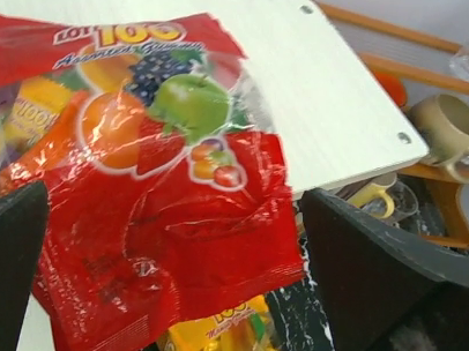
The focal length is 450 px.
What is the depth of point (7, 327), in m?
0.115
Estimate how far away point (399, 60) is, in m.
0.636
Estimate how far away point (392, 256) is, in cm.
8.9
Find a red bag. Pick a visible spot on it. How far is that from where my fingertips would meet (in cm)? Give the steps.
Where the fingertips would meet: pixel (177, 196), depth ≈ 14.9 cm
Red bag: pixel (141, 125), depth ≈ 20.1 cm
Forward = object depth − fingertip depth = 20.1 − 14.9 = 5.2 cm
Right of the fingertips ≈ -1.7 cm
Down from the fingertips ≈ -2.5 cm
Distance = √(forward² + right² + down²) = √(5.2² + (-1.7)² + (-2.5)²) = 6.0 cm
